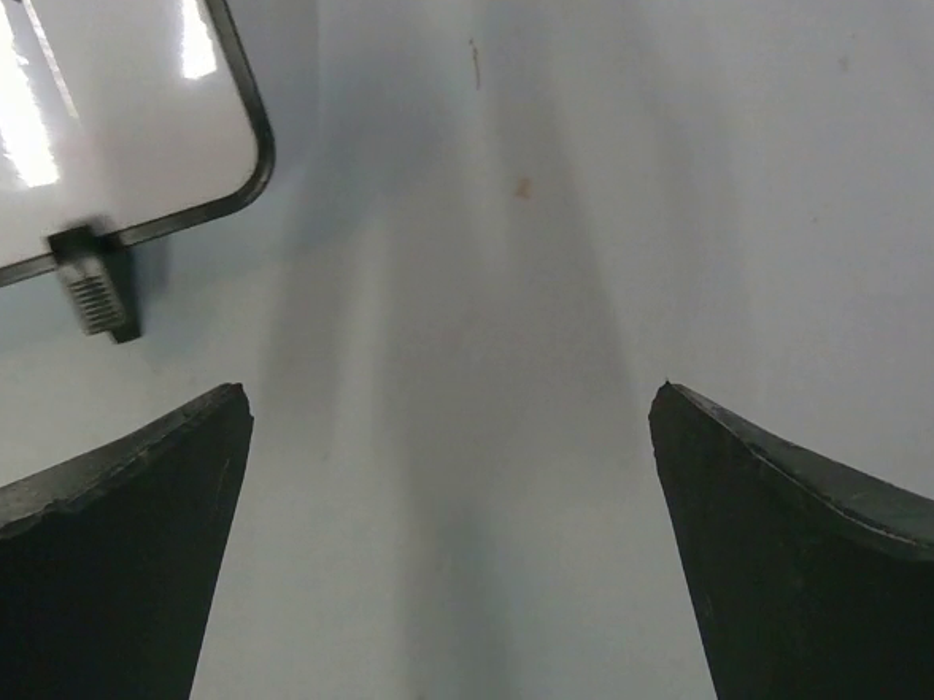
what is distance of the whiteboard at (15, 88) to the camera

18.5 cm

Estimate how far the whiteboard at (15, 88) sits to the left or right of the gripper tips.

left by 11.9 cm

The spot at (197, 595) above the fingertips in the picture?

no

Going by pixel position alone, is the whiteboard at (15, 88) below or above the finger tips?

above

